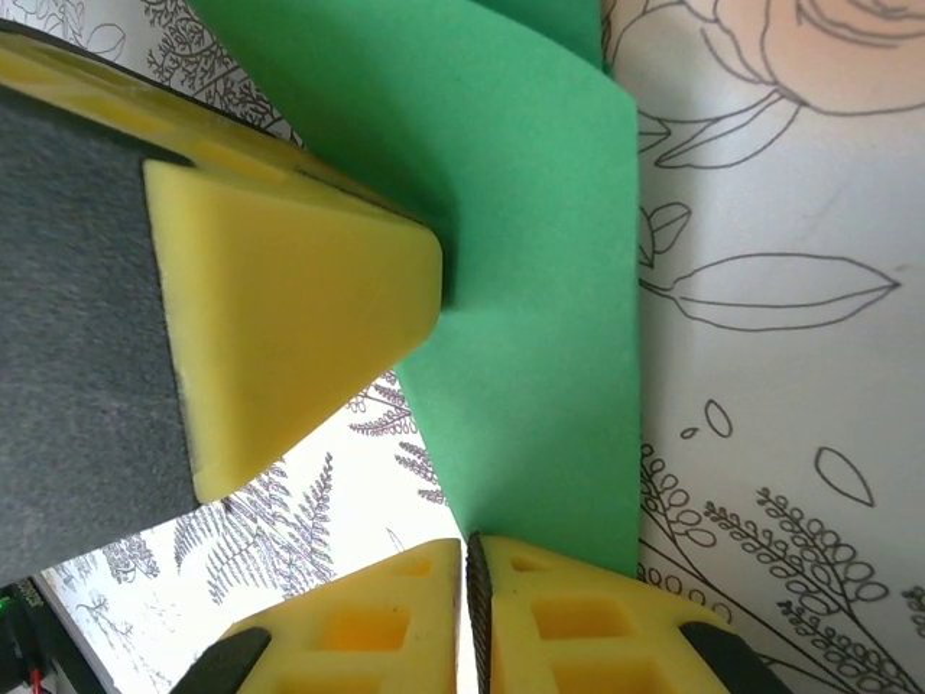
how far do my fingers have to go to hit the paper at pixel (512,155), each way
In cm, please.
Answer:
right by 0.5 cm, up by 6.3 cm, forward by 0.6 cm
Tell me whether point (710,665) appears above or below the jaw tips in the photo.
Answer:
below
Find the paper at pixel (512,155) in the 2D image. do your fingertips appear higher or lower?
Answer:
lower
